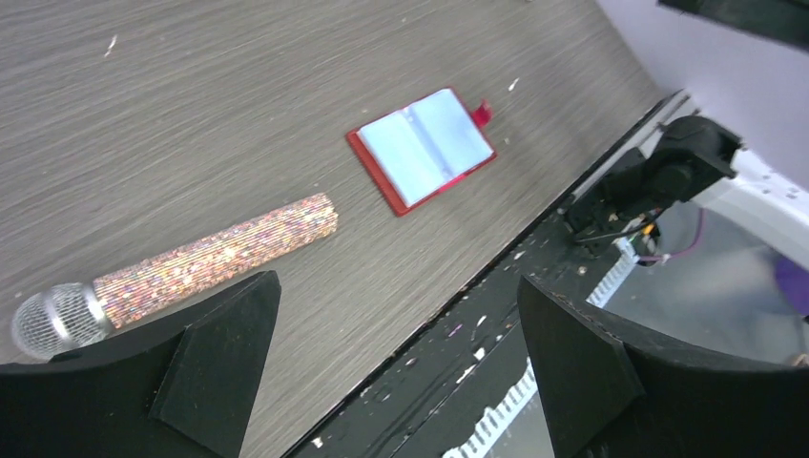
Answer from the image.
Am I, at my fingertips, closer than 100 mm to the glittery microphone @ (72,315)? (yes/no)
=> no
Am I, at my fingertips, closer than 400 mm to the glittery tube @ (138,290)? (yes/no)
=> yes
